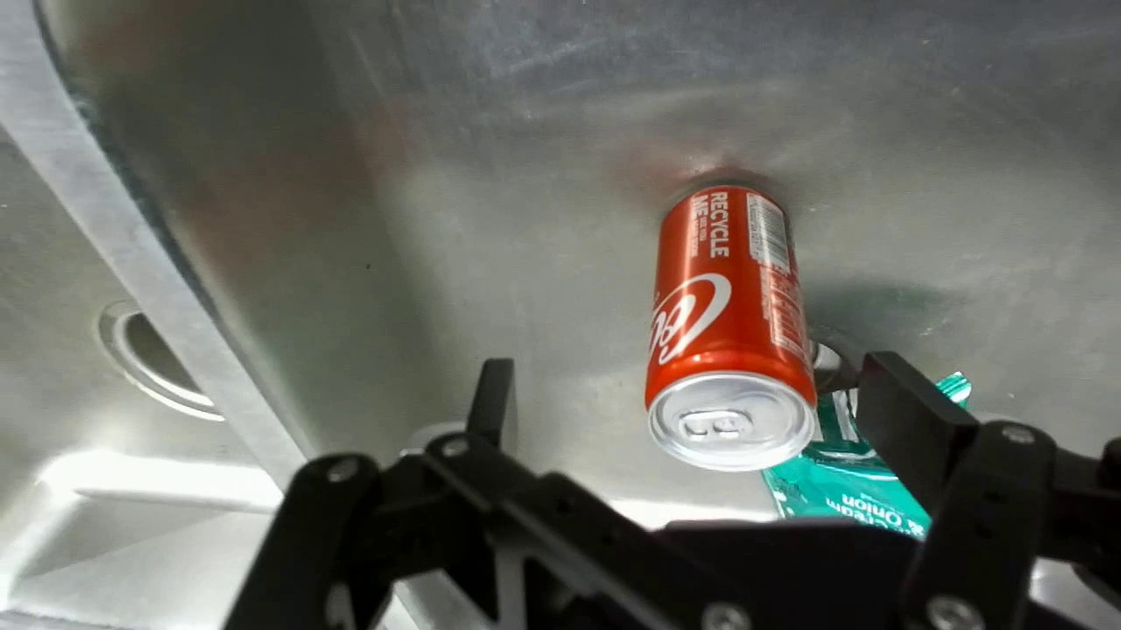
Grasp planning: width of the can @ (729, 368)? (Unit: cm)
Around 5.3 centimetres.
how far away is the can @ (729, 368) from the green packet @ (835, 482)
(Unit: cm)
Around 15.7 centimetres.
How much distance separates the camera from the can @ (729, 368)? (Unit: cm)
Around 19.9 centimetres.
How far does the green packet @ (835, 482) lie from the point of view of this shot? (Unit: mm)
Around 316 millimetres.
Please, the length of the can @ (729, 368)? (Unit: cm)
Around 11.3 centimetres.
